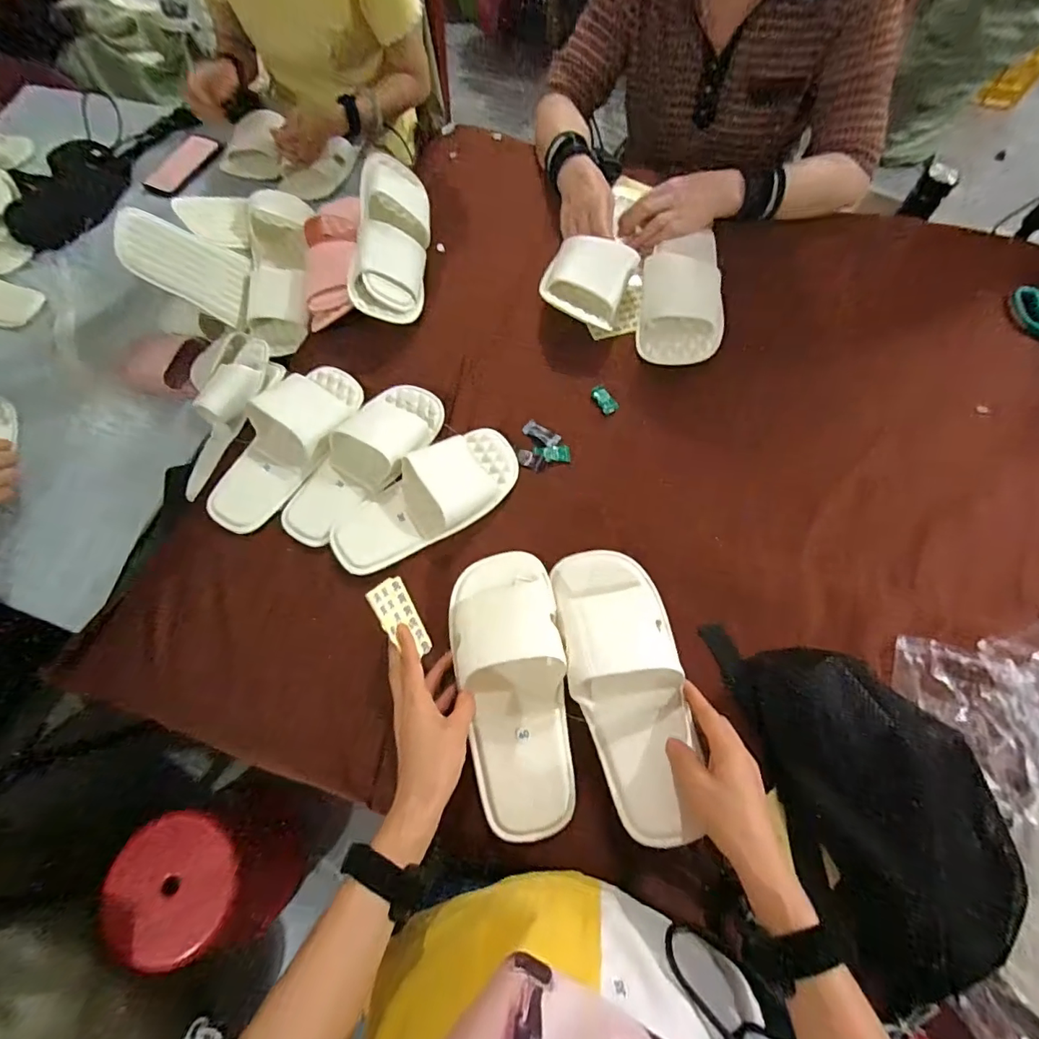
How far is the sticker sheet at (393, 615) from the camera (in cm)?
50.7
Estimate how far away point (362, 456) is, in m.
0.587
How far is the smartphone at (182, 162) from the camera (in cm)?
99.9
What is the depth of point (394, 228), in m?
0.676
